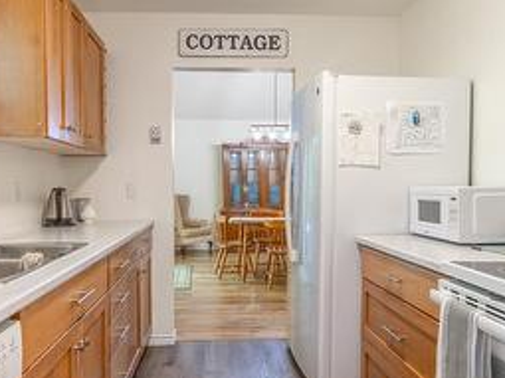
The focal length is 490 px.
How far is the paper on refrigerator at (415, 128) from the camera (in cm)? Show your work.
Endpoints: (386, 128), (444, 128)
Physical size ≈ 30.6 cm
Size in the image = 444 - 386 = 58 px
Distance from the camera = focal length × physical size / size in the image = 490 × 30.6 / 58 = 258.5 cm
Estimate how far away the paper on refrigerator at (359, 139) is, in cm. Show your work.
Endpoints: (359, 111), (359, 167)
Physical size ≈ 29.0 cm
Size in the image = 167 - 111 = 56 px
Distance from the camera = focal length × physical size / size in the image = 490 × 29.0 / 56 = 253.8 cm
